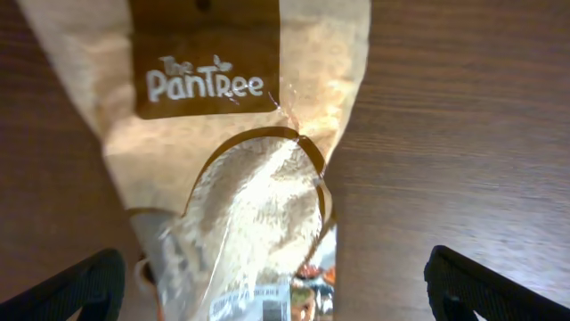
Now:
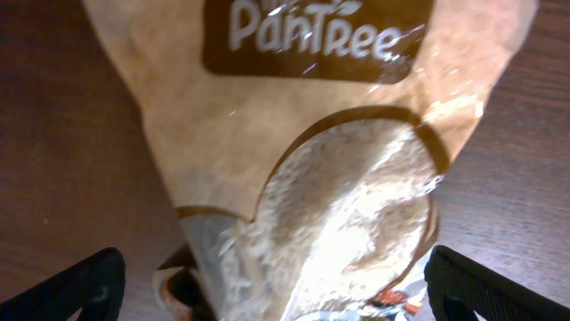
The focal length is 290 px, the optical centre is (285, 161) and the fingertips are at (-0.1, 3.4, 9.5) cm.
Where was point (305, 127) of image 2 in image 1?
[216, 146]
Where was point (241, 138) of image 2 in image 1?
[171, 158]
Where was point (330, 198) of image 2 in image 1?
[236, 195]
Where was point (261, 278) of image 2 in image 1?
[196, 257]
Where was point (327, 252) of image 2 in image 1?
[249, 237]
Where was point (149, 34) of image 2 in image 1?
[102, 96]
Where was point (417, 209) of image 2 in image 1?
[311, 199]
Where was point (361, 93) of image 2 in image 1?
[250, 120]
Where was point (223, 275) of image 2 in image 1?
[164, 255]
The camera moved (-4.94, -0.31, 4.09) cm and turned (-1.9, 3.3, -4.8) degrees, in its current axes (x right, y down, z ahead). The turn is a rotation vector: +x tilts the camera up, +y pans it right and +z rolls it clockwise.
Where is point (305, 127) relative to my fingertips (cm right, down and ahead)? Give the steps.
Match in image 1: (216, 146)
Lens distortion: small
Without the rotation = (216, 146) rotated by (1.9, -3.3, 4.8) degrees = (200, 129)
Shift in x = 200 - 305 = -105 px
Pixels from centre = 200 - 285 = -85 px
Depth = (focal length * move right - pixels from centre * move ahead) / shift = (290 * (-4.94) - (-85) * 4.09) / (-105) = (-1432.6 - (-347.65)) / (-105) = -1084.95 / (-105) = 10.3 cm
Right of the camera = (x - centre x) * depth / focal length = (305 - 285) * 10.3 / 290 = 0.7 cm
Down from the camera = (y - centre y) * depth / focal length = (127 - 161) * 10.3 / 290 = -1.2 cm
Offset = (right, down, depth) - fingertips = (0.7, -1.2, 10.3) - (-0.1, 3.4, 9.5) = (0.8, -4.6, 0.8) cm
Between the fingers? no
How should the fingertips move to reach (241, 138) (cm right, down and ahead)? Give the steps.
Match in image 1: (171, 158)
Lens distortion: small
Without the rotation = (171, 158) rotated by (1.9, -3.3, 4.8) degrees = (152, 138)
Shift in x = 152 - 241 = -89 px
Pixels from centre = 152 - 285 = -133 px
Depth = (focal length * move right - pixels from centre * move ahead) / shift = (290 * (-4.94) - (-133) * 4.09) / (-89) = (-1432.6 - (-543.97)) / (-89) = -888.63 / (-89) = 10.0 cm
Right of the camera = (x - centre x) * depth / focal length = (241 - 285) * 10.0 / 290 = -1.5 cm
Down from the camera = (y - centre y) * depth / focal length = (138 - 161) * 10.0 / 290 = -0.8 cm
Offset = (right, down, depth) - fingertips = (-1.5, -0.8, 10.0) - (-0.1, 3.4, 9.5) = (-1.4, -4.2, 0.5) cm
Between the fingers? no
